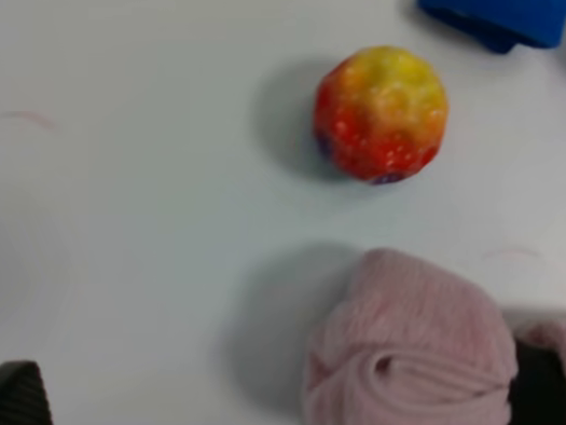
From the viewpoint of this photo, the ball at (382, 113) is 31.6 cm away.
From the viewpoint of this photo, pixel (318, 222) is 37.1 cm away.
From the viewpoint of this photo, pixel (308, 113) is 37.8 cm away.
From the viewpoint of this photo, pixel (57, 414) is 35.6 cm away.
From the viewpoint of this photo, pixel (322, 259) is 36.9 cm away.
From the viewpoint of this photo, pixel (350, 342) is 28.4 cm away.
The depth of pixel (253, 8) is 38.3 cm.
